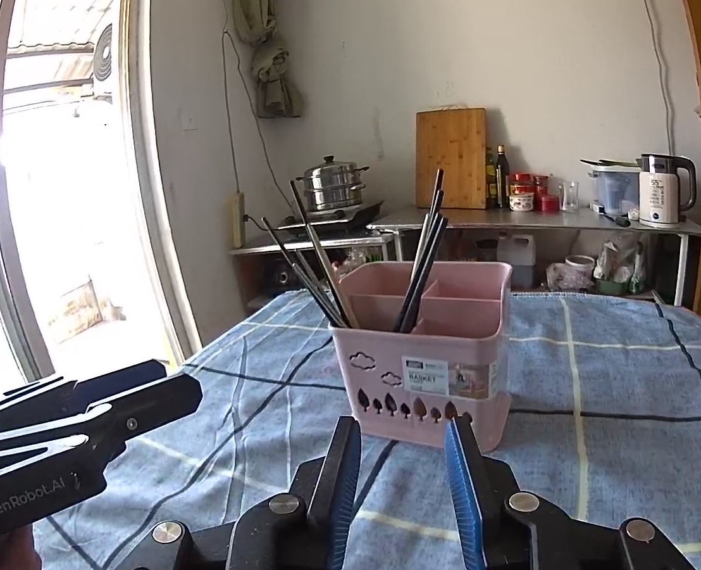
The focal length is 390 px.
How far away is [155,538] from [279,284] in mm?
1676

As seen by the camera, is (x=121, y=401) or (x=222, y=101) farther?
(x=222, y=101)

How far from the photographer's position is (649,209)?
946mm

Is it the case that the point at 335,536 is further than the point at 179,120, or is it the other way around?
the point at 179,120

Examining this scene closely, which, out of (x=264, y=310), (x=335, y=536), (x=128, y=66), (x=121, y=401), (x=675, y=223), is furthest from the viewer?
(x=128, y=66)

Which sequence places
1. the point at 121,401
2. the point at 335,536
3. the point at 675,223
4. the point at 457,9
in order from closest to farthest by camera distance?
the point at 335,536 < the point at 121,401 < the point at 675,223 < the point at 457,9

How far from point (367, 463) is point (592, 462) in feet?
0.63

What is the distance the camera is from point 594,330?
45.0cm

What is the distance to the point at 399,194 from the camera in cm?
174.7

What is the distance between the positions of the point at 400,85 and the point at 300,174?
667mm

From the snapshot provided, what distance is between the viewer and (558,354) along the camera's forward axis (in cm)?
41.3

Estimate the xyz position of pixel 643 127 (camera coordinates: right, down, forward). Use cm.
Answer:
(115.9, -70.1, 116.9)

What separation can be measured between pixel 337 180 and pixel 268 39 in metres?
0.92

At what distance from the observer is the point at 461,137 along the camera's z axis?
150.1 cm

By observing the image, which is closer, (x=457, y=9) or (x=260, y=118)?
(x=457, y=9)

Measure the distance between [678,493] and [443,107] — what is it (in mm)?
1658

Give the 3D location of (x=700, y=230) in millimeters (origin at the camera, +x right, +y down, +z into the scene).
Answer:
(1085, -218, 854)

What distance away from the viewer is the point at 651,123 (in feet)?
3.76

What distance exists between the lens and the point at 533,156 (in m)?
1.43

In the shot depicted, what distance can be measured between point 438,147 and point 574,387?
1.41 metres

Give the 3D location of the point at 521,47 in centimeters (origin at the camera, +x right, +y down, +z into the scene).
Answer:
(66.6, -102.9, 130.6)

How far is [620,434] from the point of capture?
26.1 cm

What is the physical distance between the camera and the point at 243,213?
5.377 ft
